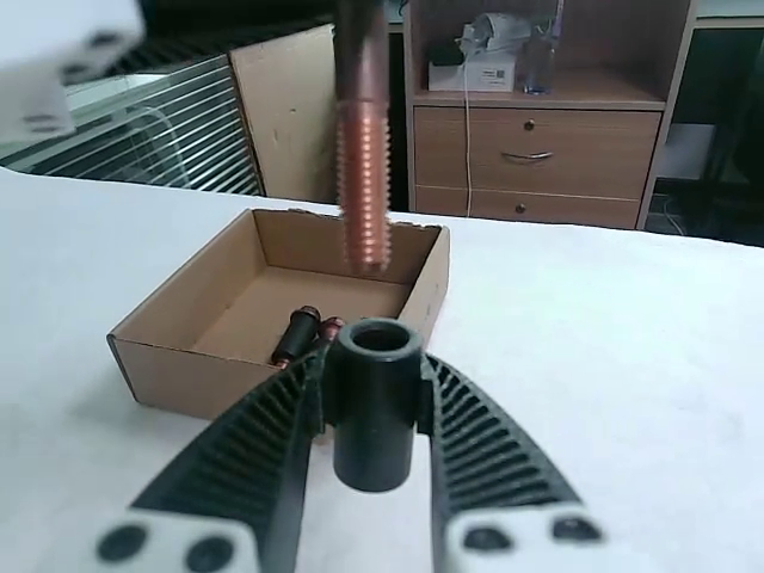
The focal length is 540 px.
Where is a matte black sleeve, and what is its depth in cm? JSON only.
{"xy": [376, 418], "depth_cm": 13.0}
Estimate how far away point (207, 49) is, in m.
0.112
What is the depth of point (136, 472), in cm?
27.1
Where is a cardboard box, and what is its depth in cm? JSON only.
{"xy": [168, 359], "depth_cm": 27.5}
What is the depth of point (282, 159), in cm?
167.2
